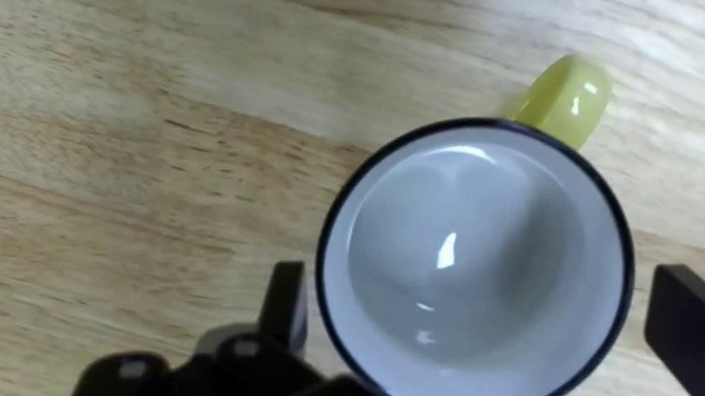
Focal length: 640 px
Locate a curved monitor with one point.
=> The camera can't see the curved monitor from here.
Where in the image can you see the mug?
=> 470,267
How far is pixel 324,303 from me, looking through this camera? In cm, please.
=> 19.7 centimeters.
